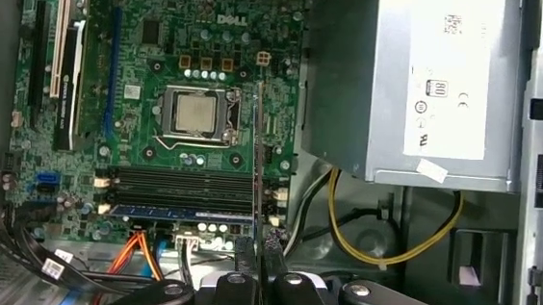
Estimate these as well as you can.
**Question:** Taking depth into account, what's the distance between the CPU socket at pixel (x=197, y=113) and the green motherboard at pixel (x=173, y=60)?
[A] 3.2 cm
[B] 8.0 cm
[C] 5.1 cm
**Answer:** C

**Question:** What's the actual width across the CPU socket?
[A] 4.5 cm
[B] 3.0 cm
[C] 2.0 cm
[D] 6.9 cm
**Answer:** A

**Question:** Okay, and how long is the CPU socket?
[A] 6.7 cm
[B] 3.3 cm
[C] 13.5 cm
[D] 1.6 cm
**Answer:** A

